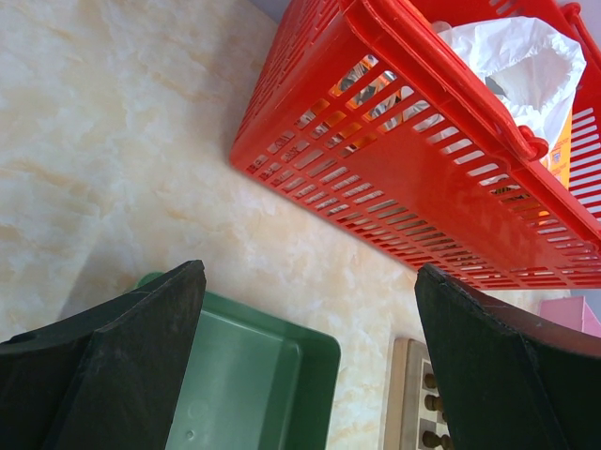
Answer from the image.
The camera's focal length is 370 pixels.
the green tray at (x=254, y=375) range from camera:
0.331 m.
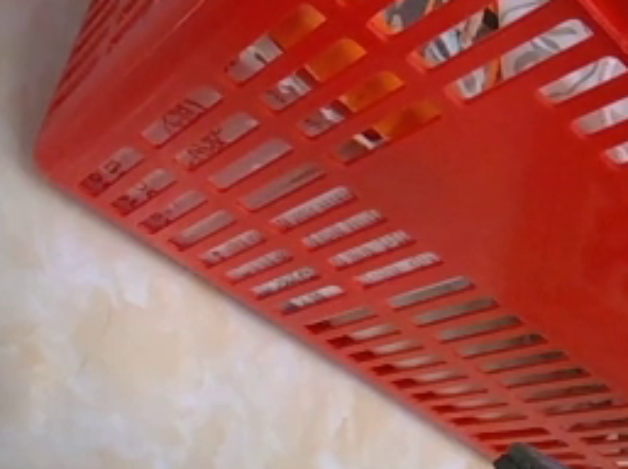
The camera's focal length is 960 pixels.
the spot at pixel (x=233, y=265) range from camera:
0.381 m.
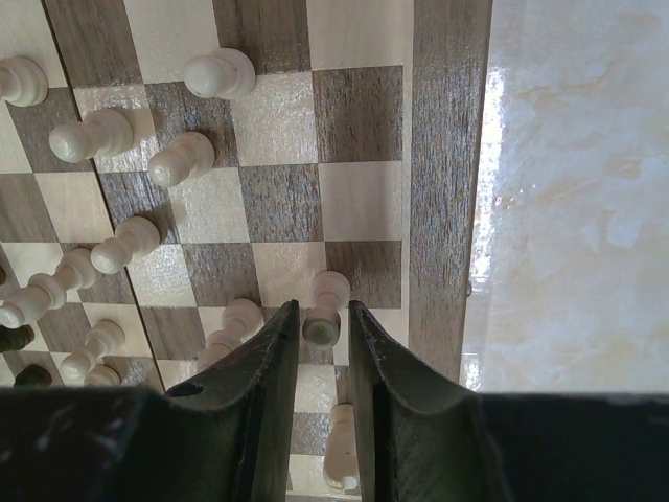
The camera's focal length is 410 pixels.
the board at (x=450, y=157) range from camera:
0.141 m.
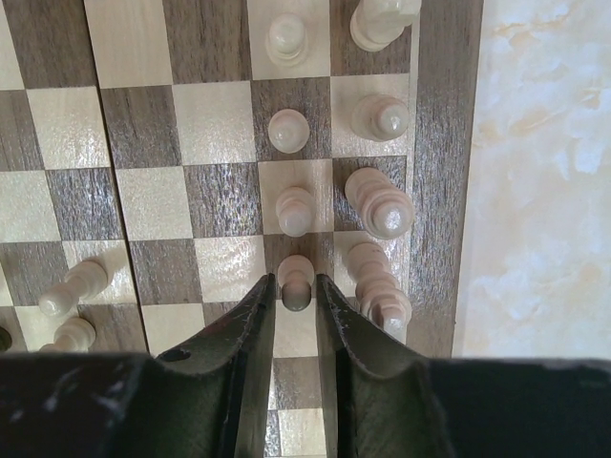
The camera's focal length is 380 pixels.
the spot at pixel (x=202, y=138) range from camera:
0.147 m.
